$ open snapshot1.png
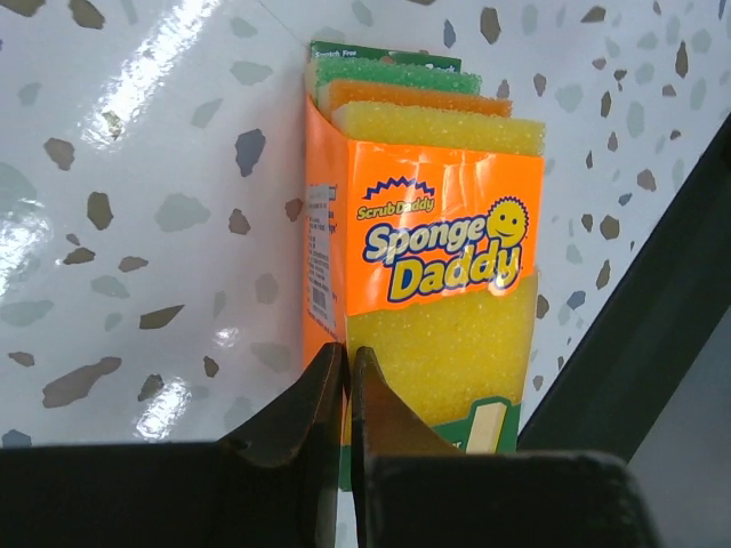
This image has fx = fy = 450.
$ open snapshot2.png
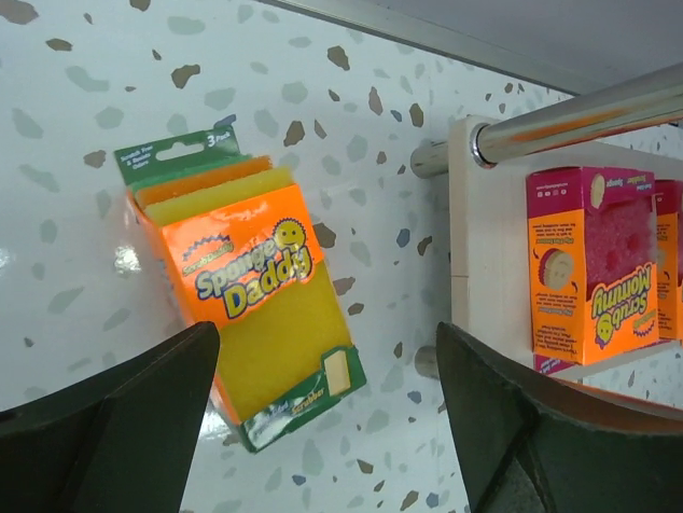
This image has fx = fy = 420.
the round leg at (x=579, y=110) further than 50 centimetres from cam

nope

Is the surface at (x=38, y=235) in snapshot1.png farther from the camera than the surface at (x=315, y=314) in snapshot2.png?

nope

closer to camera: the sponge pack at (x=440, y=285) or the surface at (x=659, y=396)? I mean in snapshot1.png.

sponge pack at (x=440, y=285)

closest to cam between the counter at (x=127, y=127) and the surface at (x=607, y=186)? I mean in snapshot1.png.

counter at (x=127, y=127)

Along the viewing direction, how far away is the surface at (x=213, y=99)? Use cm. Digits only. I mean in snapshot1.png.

17.3

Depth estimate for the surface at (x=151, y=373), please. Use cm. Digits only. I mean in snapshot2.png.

9.7

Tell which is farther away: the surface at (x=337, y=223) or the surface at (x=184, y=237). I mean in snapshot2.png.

surface at (x=337, y=223)

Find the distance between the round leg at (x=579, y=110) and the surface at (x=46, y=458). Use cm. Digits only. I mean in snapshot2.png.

25.3

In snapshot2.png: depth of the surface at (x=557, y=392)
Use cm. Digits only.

8.3

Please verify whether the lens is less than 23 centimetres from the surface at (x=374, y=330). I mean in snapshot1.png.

yep

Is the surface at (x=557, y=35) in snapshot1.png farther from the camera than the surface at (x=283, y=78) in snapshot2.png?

nope

